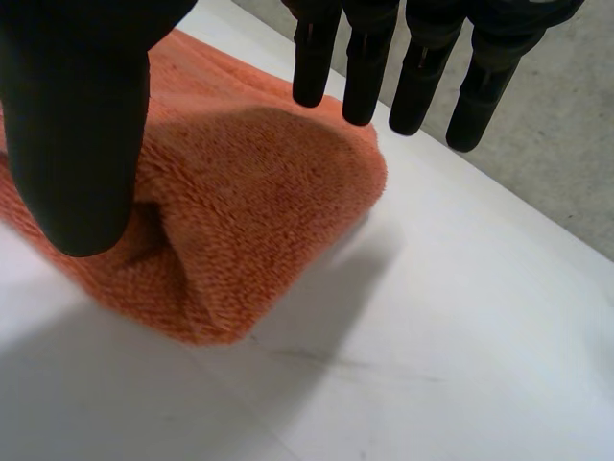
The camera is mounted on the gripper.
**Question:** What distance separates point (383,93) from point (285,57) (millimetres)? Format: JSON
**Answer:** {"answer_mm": 162}

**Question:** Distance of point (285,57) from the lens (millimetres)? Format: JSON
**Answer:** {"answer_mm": 568}

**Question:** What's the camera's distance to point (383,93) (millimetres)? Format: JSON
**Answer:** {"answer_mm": 594}

